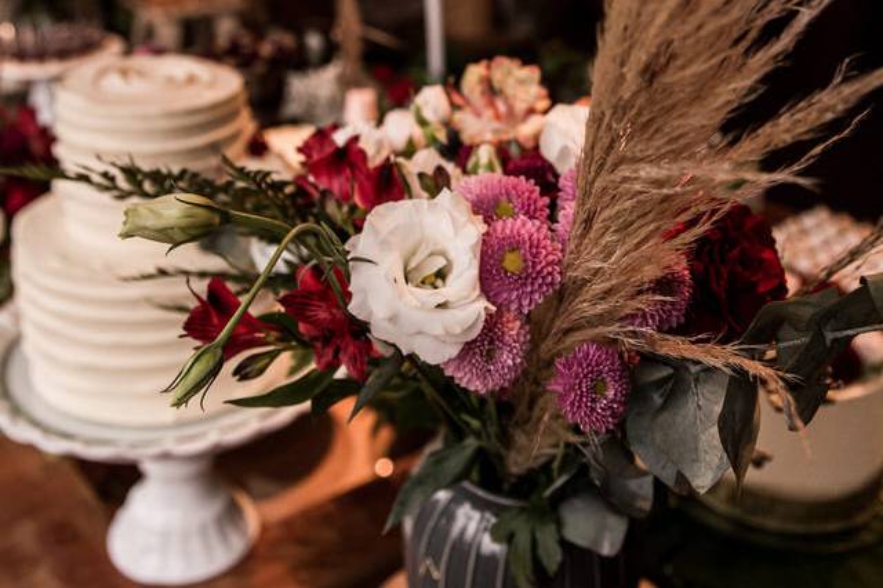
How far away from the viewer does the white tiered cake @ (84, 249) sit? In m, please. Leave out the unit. 1.080
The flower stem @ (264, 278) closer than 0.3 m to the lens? no
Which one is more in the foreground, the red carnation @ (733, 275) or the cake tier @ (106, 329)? red carnation
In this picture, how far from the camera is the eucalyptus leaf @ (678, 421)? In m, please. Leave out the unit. 0.725
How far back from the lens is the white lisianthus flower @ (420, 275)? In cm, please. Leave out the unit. 71.4
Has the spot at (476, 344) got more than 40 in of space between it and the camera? no
